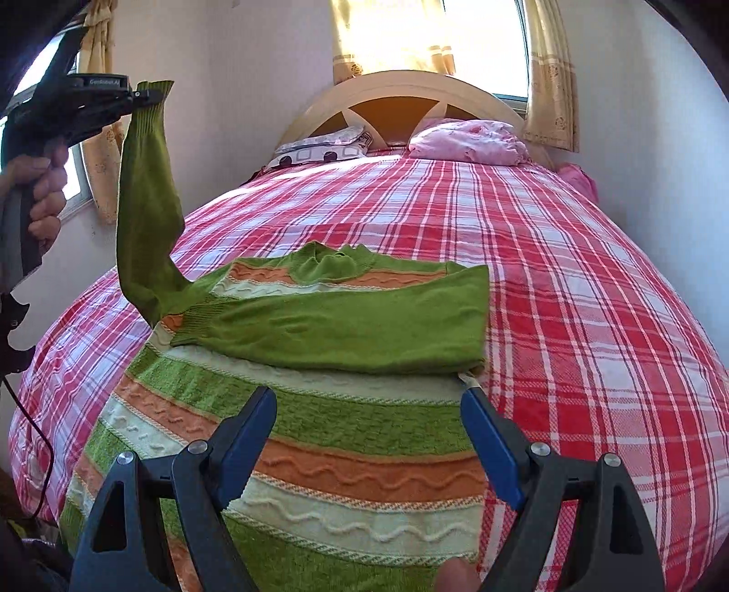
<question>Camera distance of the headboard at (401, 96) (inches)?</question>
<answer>~50.1 inches</answer>
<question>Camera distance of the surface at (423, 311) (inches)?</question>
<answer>~11.1 inches</answer>
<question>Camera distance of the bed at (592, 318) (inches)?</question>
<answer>~10.0 inches</answer>
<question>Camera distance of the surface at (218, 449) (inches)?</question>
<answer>~2.7 inches</answer>
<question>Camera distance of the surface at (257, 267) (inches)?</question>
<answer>~16.6 inches</answer>
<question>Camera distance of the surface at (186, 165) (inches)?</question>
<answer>~58.7 inches</answer>
